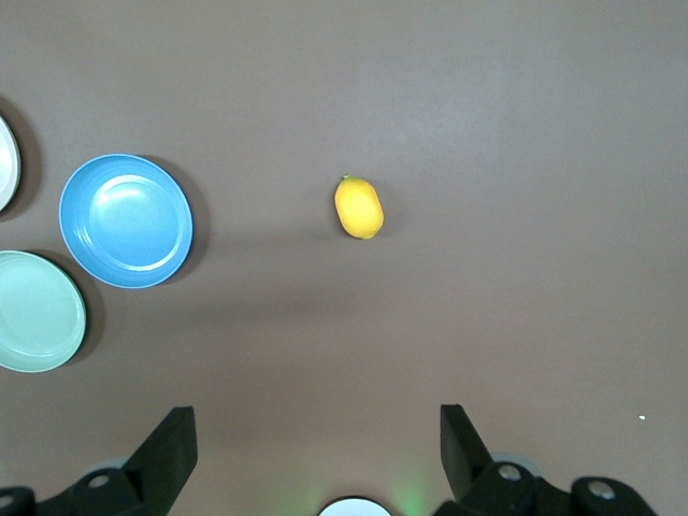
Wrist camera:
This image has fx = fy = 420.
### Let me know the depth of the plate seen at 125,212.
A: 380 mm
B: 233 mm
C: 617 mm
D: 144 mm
C

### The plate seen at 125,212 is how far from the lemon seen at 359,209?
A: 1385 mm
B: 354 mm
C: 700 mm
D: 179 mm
B

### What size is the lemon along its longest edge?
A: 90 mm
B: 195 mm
A

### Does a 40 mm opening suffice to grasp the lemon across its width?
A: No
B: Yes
A

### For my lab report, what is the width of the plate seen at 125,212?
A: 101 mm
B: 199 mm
B

